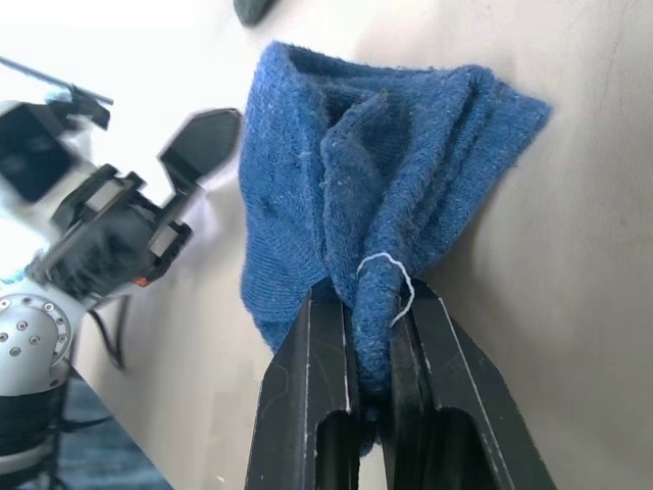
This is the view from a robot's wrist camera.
Depth comparison between the surface at (611, 272) and the surface at (88, 268): which is farther? Reply in plain English. Checking the surface at (611, 272) against the surface at (88, 268), the farther from the camera turns out to be the surface at (88, 268).
Tell me the distance from the viewpoint to the surface at (178, 409). Answer in inches. Reply in plain English. The camera is separated from the surface at (178, 409) by 8.2 in.
Depth estimate for the surface at (201, 254), please. Answer in inches. Reply in plain English. The distance between the camera and the surface at (201, 254) comes out to 8.8 in.
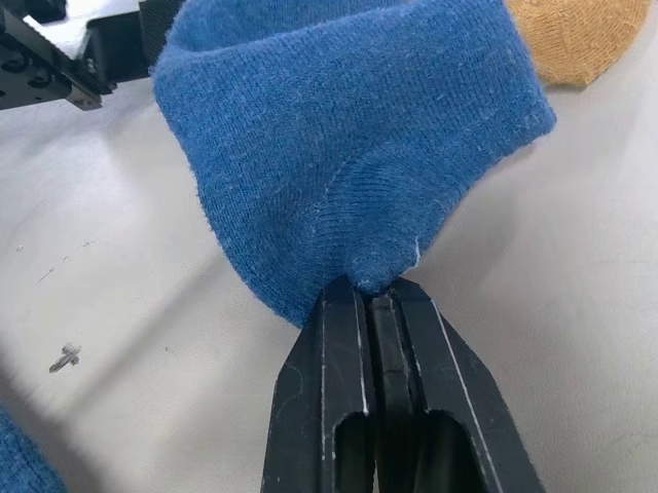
Depth comparison between the surface at (154, 263) and the surface at (581, 468): which is farther? Reply in plain English. Checking the surface at (154, 263) against the surface at (581, 468), the farther from the camera turns out to be the surface at (154, 263).
Tell me the distance from the viewpoint to the surface at (655, 355). Answer in inches. Reply in plain English. The camera is separated from the surface at (655, 355) by 3.4 in.
Depth estimate for the surface at (259, 331), please. Answer in inches. Reply in plain English. The distance between the camera and the surface at (259, 331) comes out to 4.1 in.
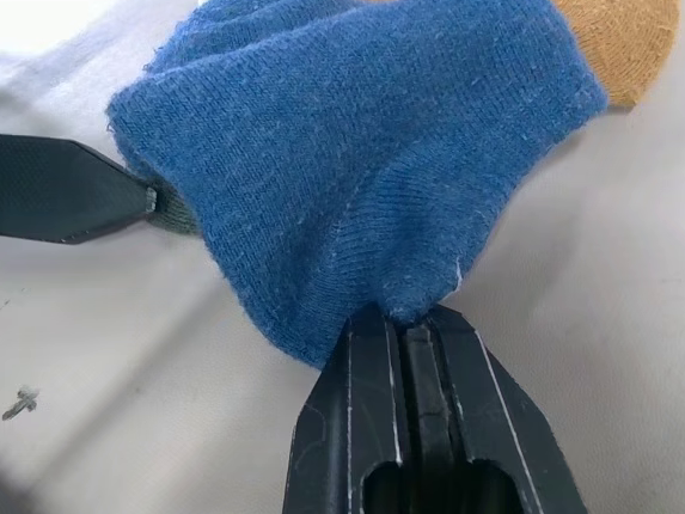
Depth comparison between the surface at (150, 418) and the surface at (47, 286): which is farther? Reply in plain English. Checking the surface at (150, 418) against the surface at (47, 286), the farther from the camera turns out to be the surface at (47, 286).
Tell me the distance from the viewpoint to the surface at (612, 14). Answer in inches. Reply in plain English. The camera is separated from the surface at (612, 14) by 4.8 in.
Depth estimate for the surface at (40, 66), please. Answer in inches. Reply in plain English. The distance between the camera and the surface at (40, 66) comes out to 7.7 in.
